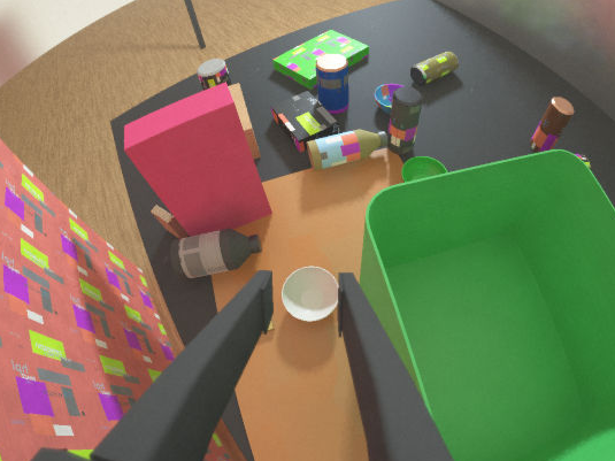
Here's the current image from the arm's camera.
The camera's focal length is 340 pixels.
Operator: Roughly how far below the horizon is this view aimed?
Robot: 61 deg
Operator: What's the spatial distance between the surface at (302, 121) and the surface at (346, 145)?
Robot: 125 mm
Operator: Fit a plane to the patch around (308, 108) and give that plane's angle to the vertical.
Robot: 90 deg
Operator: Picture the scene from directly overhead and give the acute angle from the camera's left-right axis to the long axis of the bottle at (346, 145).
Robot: 14 deg
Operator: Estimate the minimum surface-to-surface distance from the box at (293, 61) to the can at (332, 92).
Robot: 50 mm
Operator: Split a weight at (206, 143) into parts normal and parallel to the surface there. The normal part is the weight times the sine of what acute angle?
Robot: 0 deg
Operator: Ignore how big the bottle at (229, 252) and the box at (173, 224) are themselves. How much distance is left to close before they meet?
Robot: 21 mm
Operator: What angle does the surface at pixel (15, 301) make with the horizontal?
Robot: 90 deg
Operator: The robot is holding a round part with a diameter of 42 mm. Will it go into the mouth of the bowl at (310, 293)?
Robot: Yep
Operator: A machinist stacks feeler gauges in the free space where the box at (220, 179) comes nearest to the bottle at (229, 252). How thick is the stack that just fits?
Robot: 7 mm
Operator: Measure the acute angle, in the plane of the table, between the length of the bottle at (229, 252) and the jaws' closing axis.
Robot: 13 deg
